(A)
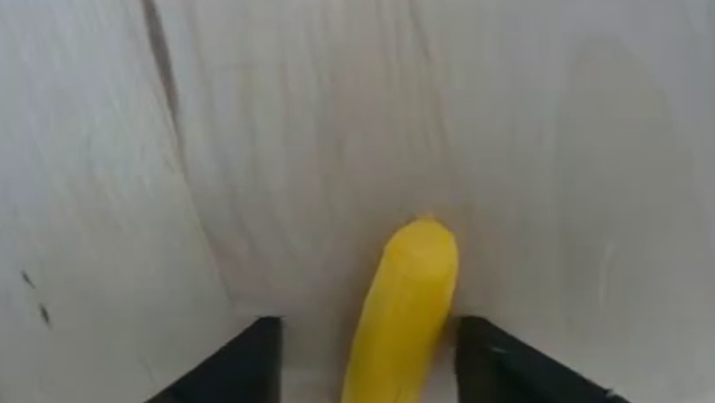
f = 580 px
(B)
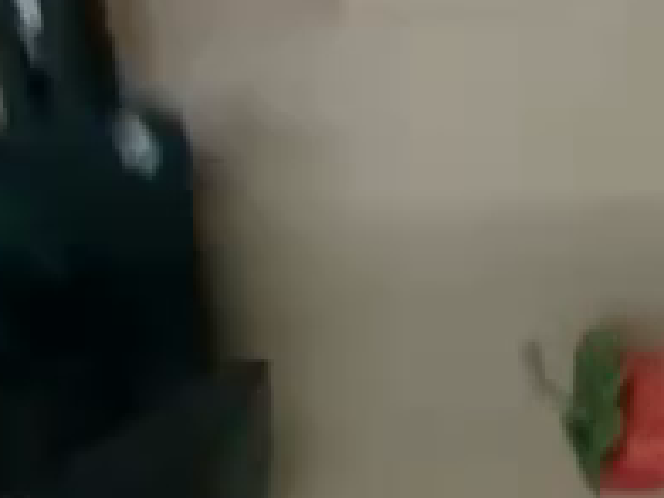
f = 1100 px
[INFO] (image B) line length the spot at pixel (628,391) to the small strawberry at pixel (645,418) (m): 0.007
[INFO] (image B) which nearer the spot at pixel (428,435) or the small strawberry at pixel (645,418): small strawberry at pixel (645,418)
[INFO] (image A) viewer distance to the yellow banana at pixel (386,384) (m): 0.097
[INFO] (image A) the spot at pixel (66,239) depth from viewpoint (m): 0.094
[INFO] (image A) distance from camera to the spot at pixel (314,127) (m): 0.095
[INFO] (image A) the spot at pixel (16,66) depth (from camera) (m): 0.089
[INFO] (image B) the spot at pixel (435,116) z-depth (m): 0.250
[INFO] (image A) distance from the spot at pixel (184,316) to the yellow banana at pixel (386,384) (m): 0.037
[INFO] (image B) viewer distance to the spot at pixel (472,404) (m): 0.264
